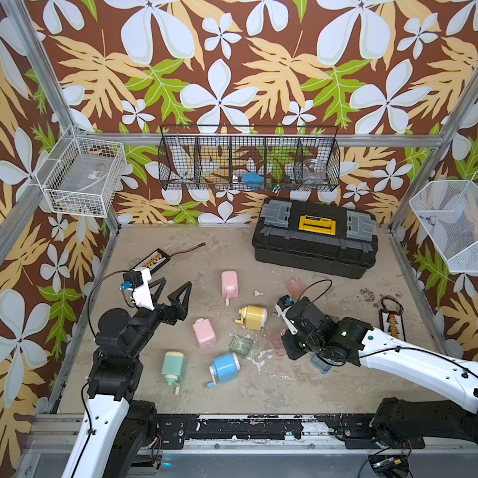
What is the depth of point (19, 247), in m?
0.723
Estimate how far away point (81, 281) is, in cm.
102.8
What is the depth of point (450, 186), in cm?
95.2
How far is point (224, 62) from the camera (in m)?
0.787
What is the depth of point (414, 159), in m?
1.027
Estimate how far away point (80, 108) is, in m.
0.888
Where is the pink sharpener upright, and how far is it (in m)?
(229, 278), 0.972 m
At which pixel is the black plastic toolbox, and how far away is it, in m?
(330, 238), 0.951 m
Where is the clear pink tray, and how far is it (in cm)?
(295, 286), 104.1 cm
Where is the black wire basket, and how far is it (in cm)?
(256, 159), 100.2 cm
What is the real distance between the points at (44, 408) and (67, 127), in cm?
82.1
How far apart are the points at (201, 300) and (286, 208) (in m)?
0.438
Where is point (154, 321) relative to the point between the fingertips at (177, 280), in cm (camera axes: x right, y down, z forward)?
-3.2, 8.0, -8.4
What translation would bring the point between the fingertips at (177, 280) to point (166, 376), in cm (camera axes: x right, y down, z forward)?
-4.6, 26.6, 7.5
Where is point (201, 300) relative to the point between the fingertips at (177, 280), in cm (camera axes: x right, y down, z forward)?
2.0, 9.4, 29.9
